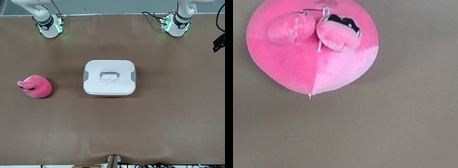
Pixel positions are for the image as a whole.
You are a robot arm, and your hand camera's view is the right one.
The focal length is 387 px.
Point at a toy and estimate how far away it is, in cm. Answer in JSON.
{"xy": [312, 39], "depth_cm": 47.6}
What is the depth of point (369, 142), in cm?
66.7
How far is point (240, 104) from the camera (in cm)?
65.4
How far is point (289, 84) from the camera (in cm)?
53.8
